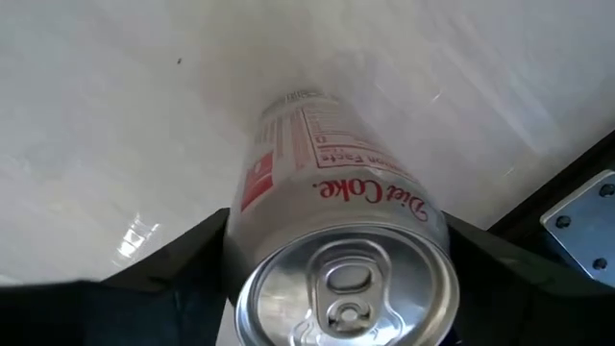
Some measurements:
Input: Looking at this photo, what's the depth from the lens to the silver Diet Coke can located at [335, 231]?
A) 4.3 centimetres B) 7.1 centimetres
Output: B
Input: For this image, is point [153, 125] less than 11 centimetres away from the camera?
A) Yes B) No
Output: B
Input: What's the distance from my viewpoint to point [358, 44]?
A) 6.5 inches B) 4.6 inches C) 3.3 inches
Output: A
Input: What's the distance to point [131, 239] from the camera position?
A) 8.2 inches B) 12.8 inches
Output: A
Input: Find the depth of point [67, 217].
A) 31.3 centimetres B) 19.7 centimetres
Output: B
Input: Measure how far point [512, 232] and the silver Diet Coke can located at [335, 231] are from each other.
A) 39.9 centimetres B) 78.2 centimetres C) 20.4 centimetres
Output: C
